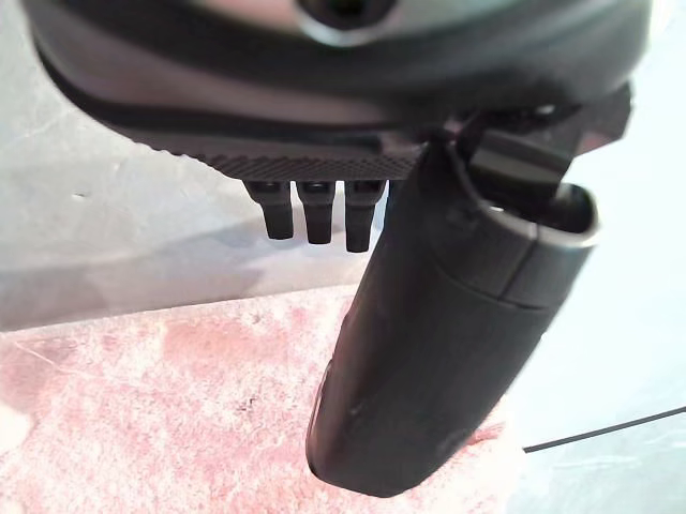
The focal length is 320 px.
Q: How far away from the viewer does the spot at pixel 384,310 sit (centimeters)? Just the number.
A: 6.0
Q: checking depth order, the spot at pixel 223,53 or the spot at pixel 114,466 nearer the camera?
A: spot at pixel 223,53
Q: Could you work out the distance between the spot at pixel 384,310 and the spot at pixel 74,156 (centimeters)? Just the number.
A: 21.2
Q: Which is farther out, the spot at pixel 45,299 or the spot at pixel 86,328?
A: spot at pixel 45,299
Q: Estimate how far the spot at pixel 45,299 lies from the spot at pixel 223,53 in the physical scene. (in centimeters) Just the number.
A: 22.3
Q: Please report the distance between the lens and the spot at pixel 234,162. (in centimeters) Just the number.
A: 8.5
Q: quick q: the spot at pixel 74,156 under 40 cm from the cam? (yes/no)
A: Yes
